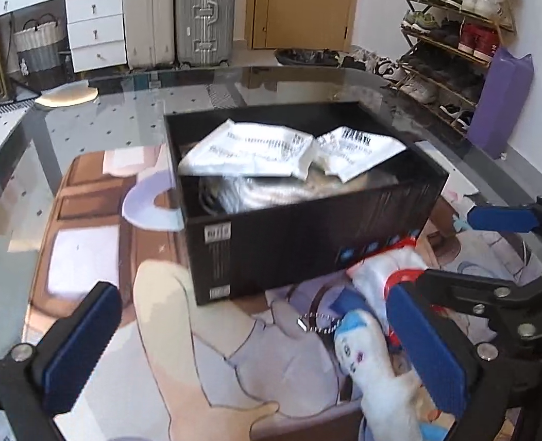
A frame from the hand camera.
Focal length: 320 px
Question: So how far away from us is the tabletop @ (15, 169) in this picture? Reply in plain English.
Answer: 10.9 in, roughly.

Question: Work out how far pixel (287, 62) is from the tabletop @ (15, 169). Reply in plain English.
Answer: It comes to 42.2 in.

Question: which is nearer, pixel (326, 117) or pixel (287, 62)
Reply in plain English.
Answer: That would be pixel (326, 117).

Question: How far does the camera sit from pixel (461, 10)? Reply in plain English.
Answer: Estimated at 41.8 in.

Question: What's the z-distance of pixel (493, 122) from the camera? Reply in plain English.
Answer: Close to 45.0 in.

Question: Guess how far pixel (167, 404) is from the lens. Reply in plain English.
Answer: It's 5.6 in away.

Question: Of pixel (363, 321) and pixel (333, 311), which has the smaller depth? Reply in plain English.
Answer: It looks like pixel (363, 321) is nearer.

